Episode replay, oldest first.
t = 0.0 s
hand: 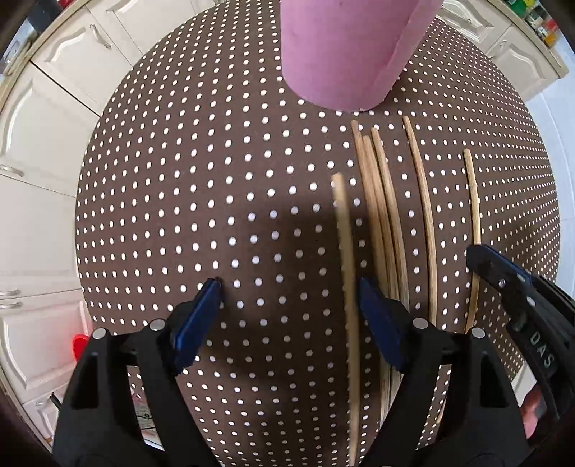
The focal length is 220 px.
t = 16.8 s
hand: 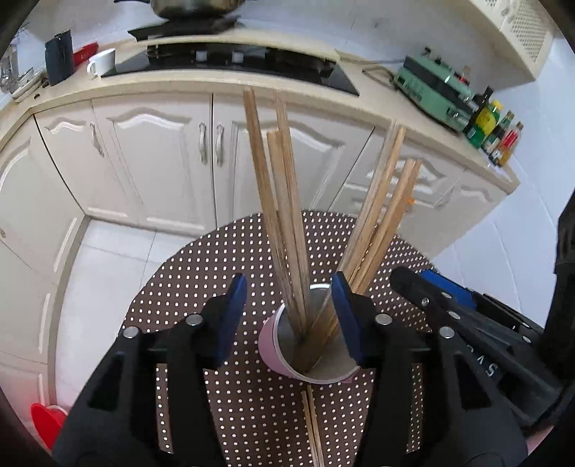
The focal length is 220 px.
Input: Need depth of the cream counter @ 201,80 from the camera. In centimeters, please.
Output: 37.6
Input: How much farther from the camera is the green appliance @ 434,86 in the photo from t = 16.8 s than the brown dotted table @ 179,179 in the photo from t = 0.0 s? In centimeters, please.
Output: 36.8
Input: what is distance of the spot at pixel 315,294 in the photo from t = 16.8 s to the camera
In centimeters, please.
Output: 16.5
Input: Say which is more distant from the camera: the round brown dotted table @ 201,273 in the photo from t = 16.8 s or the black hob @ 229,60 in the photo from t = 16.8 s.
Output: black hob
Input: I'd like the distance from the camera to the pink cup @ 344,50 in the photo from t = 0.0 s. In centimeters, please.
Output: 7.6
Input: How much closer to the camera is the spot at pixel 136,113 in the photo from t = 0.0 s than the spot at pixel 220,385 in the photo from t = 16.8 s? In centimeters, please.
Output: 5.5
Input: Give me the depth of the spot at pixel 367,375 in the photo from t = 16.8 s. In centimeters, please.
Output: 21.5
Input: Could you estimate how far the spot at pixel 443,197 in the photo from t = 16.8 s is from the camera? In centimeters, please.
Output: 67.5
